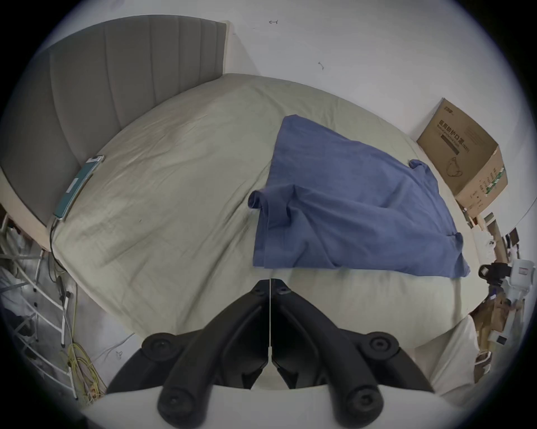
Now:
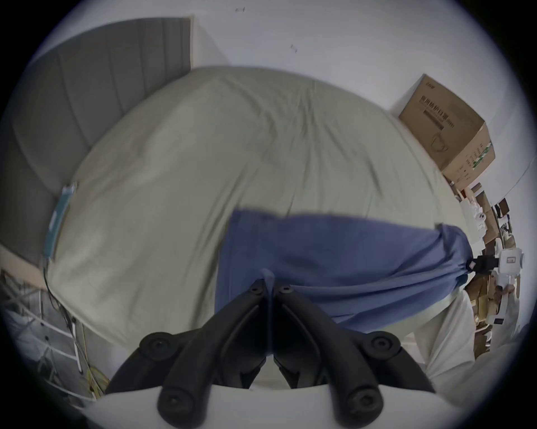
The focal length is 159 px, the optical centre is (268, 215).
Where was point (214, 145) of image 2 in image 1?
[241, 141]
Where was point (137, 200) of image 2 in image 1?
[161, 177]
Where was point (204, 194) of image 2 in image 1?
[228, 181]
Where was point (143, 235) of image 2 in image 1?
[162, 208]
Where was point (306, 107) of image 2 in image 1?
[328, 120]
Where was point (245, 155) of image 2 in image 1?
[269, 153]
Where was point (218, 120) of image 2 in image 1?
[246, 121]
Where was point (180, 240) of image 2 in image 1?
[198, 216]
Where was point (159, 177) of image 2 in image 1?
[186, 161]
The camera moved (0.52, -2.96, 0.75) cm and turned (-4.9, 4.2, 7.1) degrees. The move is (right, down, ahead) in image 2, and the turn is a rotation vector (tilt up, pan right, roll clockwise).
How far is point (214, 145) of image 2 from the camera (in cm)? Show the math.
Match in image 1: (241, 141)
Lens distortion: too large to triangulate
Estimated depth ≈ 24.3 cm
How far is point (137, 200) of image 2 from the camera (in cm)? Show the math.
Match in image 1: (161, 177)
Lens distortion: too large to triangulate
Estimated depth ≈ 17.1 cm
